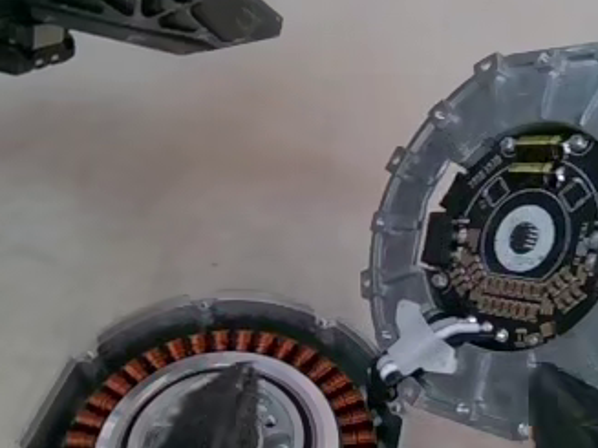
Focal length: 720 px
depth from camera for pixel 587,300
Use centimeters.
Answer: 15.1 cm.
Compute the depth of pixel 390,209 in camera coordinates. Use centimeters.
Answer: 19.6 cm or so.
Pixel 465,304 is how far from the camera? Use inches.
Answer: Roughly 6.9 in.
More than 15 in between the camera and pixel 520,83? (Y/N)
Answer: N
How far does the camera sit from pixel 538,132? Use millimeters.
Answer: Looks like 174 mm.
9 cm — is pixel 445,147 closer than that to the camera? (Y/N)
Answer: N
